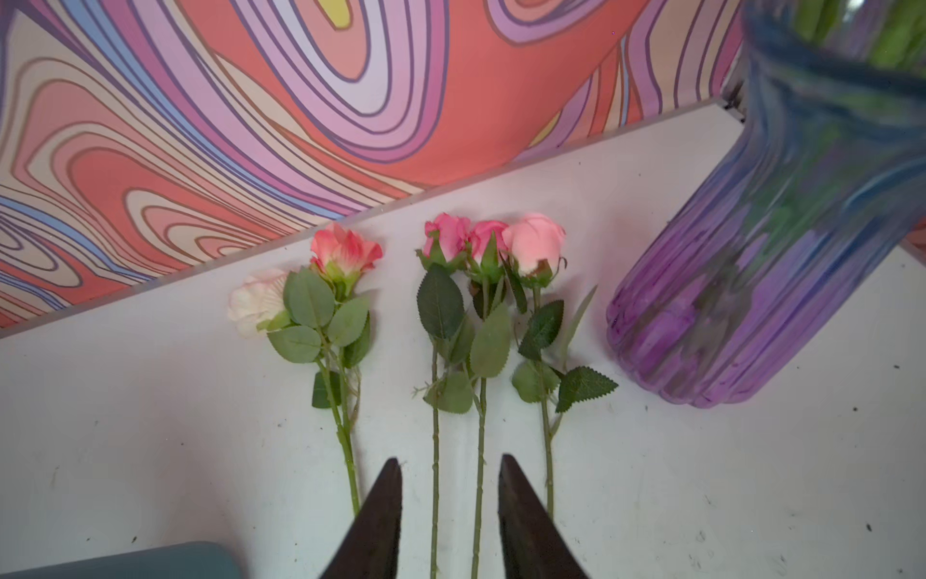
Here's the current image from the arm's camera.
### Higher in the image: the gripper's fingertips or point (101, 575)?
In the image, the gripper's fingertips appear higher than point (101, 575).

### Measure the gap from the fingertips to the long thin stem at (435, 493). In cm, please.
It's 17.9 centimeters.

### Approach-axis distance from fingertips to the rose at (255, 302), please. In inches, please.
The rose at (255, 302) is 8.8 inches ahead.

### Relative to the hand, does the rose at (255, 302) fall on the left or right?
Pretty sure it's left.

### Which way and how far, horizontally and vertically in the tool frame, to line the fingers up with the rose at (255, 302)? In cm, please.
To line the gripper up with the rose at (255, 302) in its own frame, it should move 18.5 centimeters to the left and 7.0 centimeters down.

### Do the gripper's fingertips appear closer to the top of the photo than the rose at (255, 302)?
No.

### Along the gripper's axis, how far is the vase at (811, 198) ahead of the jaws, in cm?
5.4 centimeters ahead.

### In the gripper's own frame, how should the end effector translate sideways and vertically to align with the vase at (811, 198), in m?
Go 0.133 meters to the right and 0.063 meters up.

